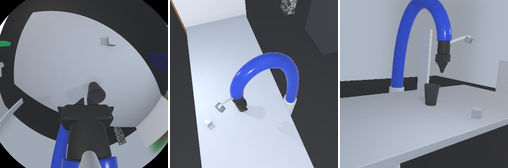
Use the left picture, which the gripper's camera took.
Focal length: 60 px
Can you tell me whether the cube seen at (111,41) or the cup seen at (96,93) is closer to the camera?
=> cube
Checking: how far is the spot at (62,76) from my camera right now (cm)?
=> 31.2
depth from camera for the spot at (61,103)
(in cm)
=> 37.9
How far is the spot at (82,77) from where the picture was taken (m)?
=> 0.315
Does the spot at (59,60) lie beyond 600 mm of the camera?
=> no
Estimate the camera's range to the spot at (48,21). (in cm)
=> 18.8
